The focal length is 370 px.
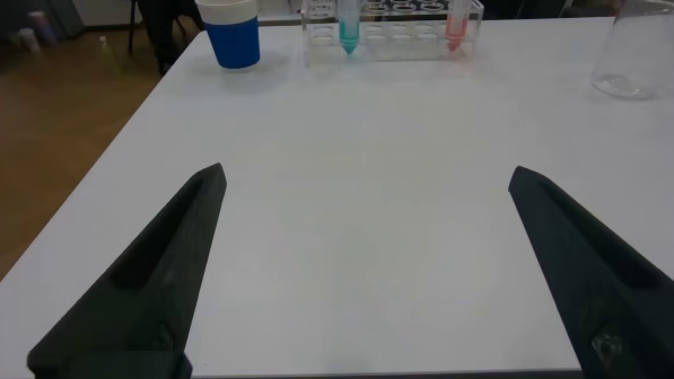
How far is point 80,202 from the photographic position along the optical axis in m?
0.32

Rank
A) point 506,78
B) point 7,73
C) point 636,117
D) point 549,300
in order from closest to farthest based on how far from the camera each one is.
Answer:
point 549,300, point 636,117, point 506,78, point 7,73

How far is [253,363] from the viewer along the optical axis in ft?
0.71

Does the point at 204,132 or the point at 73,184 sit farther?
the point at 73,184

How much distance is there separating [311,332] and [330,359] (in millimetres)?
21

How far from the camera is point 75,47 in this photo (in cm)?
252.7

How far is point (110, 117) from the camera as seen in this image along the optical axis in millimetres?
1828

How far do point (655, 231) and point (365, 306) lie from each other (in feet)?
0.78

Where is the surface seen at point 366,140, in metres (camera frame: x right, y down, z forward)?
(0.030, -0.051, 0.379)

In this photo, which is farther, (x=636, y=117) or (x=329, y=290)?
(x=636, y=117)

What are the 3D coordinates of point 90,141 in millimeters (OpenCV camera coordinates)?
(-1139, -222, 1679)

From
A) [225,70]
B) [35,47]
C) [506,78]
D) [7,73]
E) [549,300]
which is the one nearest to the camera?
[549,300]

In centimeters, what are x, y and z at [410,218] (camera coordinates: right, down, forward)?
(6.0, 2.4, 29.8)

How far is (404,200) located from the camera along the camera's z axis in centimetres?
31.3

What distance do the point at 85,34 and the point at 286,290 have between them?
130.38 inches

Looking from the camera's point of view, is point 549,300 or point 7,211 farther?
point 7,211

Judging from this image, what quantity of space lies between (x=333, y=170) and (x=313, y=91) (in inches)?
6.16

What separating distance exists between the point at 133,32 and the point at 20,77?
2.682 feet

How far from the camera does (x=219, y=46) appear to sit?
0.47m

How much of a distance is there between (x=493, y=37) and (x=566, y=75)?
0.14 m

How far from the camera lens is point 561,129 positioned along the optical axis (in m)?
0.38

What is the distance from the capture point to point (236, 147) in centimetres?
37.6

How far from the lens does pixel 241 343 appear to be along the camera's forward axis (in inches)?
8.89
